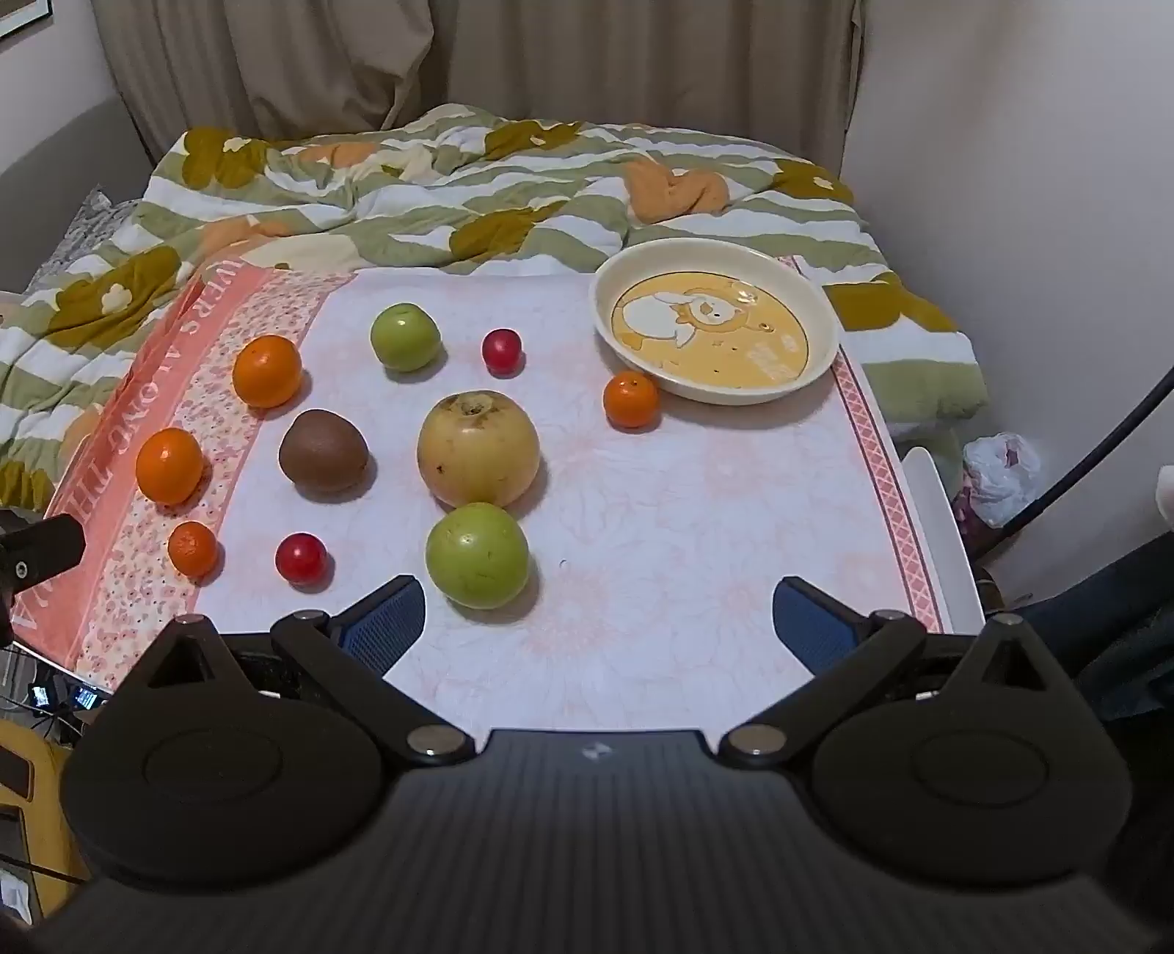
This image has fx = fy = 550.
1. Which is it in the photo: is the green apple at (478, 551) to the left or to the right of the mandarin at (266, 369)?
right
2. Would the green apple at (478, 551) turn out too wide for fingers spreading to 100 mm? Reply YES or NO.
NO
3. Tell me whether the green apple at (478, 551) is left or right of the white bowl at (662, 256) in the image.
left
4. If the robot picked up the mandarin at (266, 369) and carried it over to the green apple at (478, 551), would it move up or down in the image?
down
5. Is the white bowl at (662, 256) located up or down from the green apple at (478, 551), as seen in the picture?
up
